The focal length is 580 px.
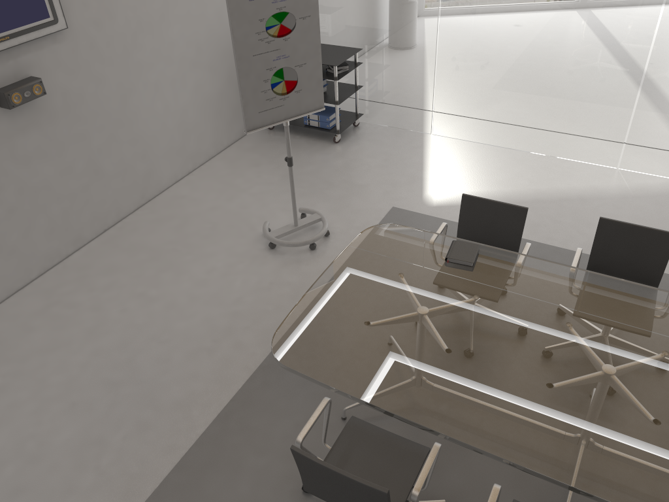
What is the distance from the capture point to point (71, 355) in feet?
12.6

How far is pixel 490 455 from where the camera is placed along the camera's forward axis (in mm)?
2314

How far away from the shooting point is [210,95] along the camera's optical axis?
228 inches

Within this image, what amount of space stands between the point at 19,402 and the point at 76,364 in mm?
388

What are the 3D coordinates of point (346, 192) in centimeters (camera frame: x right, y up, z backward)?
(11, 54, -538)

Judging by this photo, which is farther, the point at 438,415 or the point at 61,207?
the point at 61,207

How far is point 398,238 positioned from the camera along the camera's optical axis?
3.51 m

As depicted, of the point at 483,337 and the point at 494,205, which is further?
the point at 494,205

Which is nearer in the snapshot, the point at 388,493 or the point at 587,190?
the point at 388,493

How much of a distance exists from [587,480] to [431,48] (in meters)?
4.58

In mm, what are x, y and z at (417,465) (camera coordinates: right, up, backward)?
(372, -964, -2610)

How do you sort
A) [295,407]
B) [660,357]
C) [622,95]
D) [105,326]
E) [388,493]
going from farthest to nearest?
[622,95]
[105,326]
[295,407]
[660,357]
[388,493]

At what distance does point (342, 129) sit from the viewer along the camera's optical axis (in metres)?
6.16

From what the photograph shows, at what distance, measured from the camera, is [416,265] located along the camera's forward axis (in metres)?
3.30

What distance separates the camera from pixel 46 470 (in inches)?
124

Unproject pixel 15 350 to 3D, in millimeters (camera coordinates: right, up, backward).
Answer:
(-2155, -668, -3912)

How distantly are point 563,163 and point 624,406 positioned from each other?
3659 mm

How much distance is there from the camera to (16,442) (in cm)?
331

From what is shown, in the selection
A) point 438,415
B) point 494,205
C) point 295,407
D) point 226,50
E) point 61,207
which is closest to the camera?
point 438,415

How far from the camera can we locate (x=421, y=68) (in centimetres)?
593

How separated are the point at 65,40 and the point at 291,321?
2.87 metres

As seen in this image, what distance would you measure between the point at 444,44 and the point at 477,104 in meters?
0.67

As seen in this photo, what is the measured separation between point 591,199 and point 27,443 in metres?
4.67
